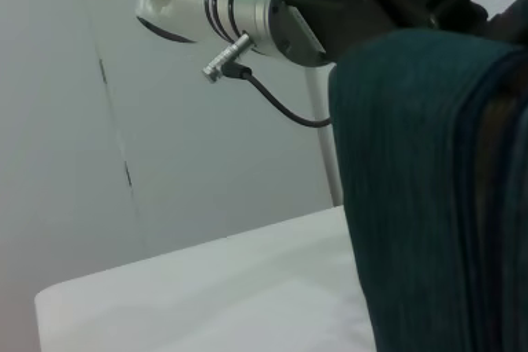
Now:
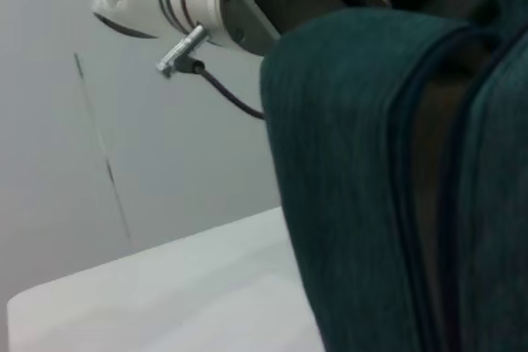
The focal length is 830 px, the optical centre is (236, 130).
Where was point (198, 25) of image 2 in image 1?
[244, 34]
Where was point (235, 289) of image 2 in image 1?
[261, 291]
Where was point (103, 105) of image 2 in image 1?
[125, 109]
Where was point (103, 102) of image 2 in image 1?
[125, 106]
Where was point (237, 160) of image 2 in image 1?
[253, 168]
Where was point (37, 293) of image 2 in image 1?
[65, 288]
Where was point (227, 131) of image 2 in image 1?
[245, 139]
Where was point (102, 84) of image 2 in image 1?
[124, 89]
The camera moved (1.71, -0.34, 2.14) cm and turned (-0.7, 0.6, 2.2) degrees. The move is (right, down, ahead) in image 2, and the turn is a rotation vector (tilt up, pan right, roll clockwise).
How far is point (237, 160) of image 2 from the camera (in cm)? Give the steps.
Same point in image 1: (253, 168)
Lens distortion: small
With the camera's turn undone = (253, 168) rotated by (0.7, -0.6, -2.2) degrees = (246, 157)
Shift in x = 246 - 237 = 9 px, too small to triangulate
Depth by eye: about 155.4 cm
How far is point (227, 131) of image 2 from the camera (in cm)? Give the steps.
Same point in image 1: (245, 139)
Lens distortion: small
With the camera's turn undone = (245, 139) rotated by (0.7, -0.6, -2.2) degrees = (236, 129)
Shift in x = 236 - 227 = 9 px, too small to triangulate
Depth by eye: about 154.4 cm
